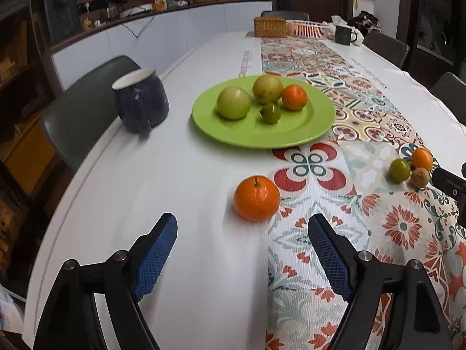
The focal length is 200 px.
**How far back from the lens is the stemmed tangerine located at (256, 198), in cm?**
It's 15.8 centimeters away.

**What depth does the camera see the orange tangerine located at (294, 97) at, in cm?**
The orange tangerine located at (294, 97) sits about 27.3 centimeters away.

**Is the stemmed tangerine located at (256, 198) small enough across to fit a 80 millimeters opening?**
yes

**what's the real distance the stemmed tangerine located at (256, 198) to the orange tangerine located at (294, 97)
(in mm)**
The distance is about 182 millimeters.

